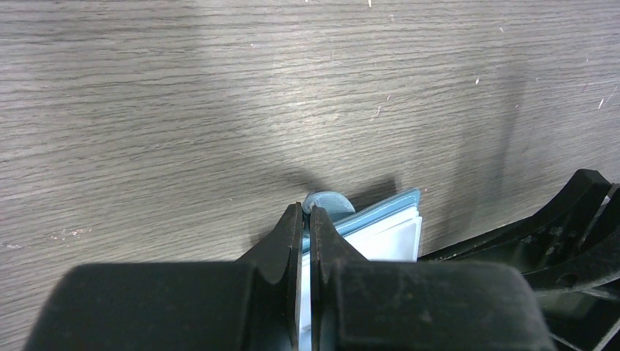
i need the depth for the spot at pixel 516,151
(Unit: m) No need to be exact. 0.25 m
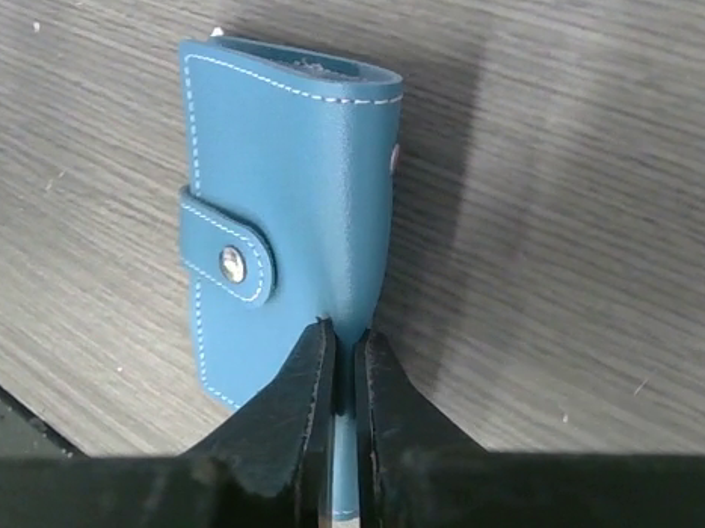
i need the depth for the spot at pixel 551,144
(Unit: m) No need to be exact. 0.14 m
